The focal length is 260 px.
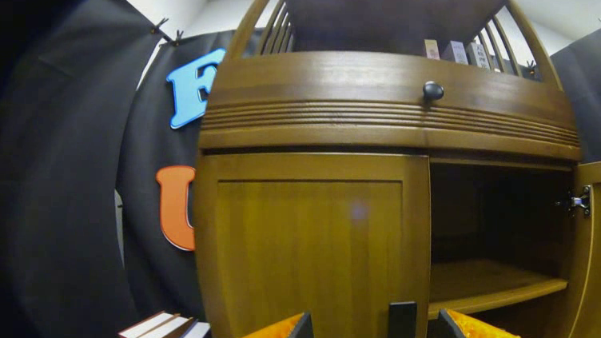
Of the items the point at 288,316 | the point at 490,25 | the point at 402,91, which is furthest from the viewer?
the point at 490,25

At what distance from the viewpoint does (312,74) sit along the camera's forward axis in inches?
11.63

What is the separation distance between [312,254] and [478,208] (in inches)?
21.46

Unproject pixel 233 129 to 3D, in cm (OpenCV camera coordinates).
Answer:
(-7.9, -5.2, 29.0)

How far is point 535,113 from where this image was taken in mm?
237

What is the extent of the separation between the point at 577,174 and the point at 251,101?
0.47 meters

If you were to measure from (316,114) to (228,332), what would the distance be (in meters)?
0.31

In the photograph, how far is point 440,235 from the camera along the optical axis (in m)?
0.56

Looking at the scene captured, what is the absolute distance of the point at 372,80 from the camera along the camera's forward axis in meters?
0.28

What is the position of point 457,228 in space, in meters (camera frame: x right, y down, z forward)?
(0.400, 0.170, 0.551)

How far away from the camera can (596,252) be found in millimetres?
149

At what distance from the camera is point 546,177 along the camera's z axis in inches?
11.34

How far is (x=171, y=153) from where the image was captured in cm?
80.9

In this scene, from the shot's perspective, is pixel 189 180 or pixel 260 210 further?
pixel 189 180

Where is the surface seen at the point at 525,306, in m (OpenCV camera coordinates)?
(0.414, 0.298, 0.277)

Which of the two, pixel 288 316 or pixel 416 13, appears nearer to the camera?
pixel 288 316

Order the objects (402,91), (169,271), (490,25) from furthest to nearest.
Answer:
1. (169,271)
2. (490,25)
3. (402,91)

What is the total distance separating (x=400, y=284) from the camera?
22.6 centimetres

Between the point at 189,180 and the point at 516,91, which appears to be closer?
the point at 516,91

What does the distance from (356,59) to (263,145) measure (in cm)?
16.4

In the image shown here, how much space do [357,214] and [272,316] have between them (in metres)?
0.17

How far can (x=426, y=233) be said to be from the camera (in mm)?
232

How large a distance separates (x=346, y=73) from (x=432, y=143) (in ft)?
0.46
